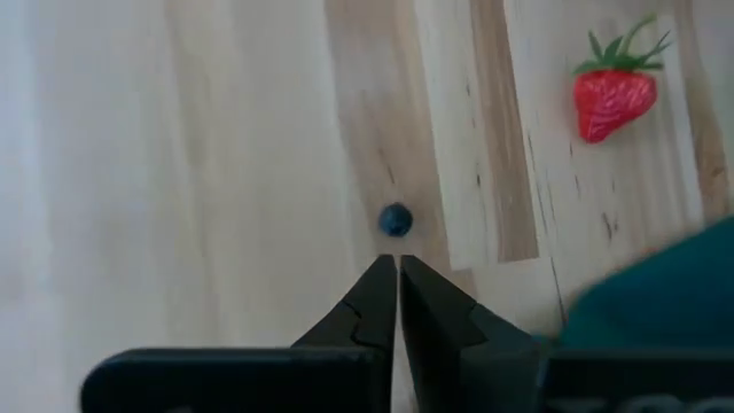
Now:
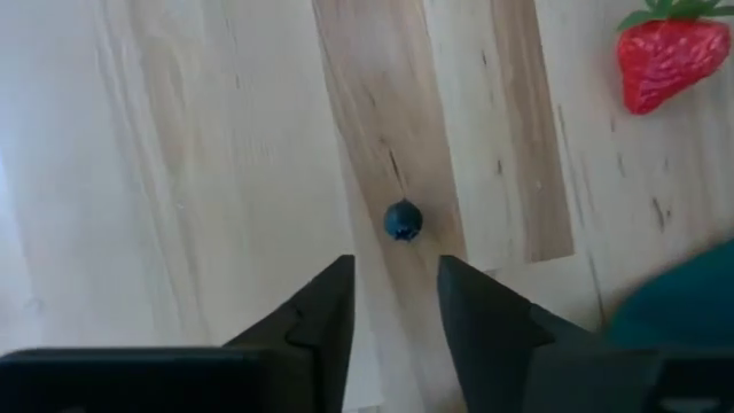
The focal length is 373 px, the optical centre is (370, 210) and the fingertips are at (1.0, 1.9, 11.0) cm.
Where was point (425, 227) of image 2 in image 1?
[415, 227]
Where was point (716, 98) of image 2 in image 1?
[650, 133]
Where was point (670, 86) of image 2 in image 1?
[613, 121]
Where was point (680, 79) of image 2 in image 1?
[621, 116]
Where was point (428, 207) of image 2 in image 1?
[417, 209]
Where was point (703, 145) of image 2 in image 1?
[641, 171]
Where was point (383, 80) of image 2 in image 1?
[384, 102]
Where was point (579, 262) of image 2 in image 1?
[543, 264]
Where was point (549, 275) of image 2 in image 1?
[517, 275]
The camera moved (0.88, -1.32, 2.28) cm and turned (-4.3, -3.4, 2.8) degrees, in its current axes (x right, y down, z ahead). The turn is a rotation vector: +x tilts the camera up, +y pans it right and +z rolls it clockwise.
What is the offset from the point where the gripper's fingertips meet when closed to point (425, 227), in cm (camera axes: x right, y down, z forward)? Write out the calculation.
In image 1: (415, 227)
Lens distortion: small
Corrected for the turn = (415, 227) rotated by (4.3, 3.4, -2.8) degrees = (438, 196)
Shift in y = 196 - 227 = -31 px
Pixels from centre = 196 - 210 = -14 px
Depth = (focal length · move down - pixels from centre · move ahead) / shift = (373 · (-1.32) - (-14) · 2.28) / (-31) = (-492.36 - (-31.92)) / (-31) = -460.44 / (-31) = 14.9 cm
Right of the camera = (x - centre x) · depth / focal length = (425 - 370) · 14.9 / 373 = 2.2 cm
Down from the camera = (y - centre y) · depth / focal length = (227 - 210) · 14.9 / 373 = 0.7 cm
From the fingertips = (right, down, depth) - fingertips = (2.2, 0.7, 14.9) - (1.0, 1.9, 11.0) = (1.2, -1.2, 3.9) cm
Between the fingers? no
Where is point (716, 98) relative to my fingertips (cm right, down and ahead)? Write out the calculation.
In image 1: (650, 133)
Lens distortion: small, but there's too little parallax to triangulate reliably
Depth ≈ 14.9 cm
Right of the camera ≈ 14.0 cm
Down from the camera ≈ -4.6 cm
From the fingertips = (right, down, depth) - fingertips = (14.0, -4.6, 14.9) - (1.0, 1.9, 11.0) = (13.0, -6.5, 3.9) cm
Between the fingers? no
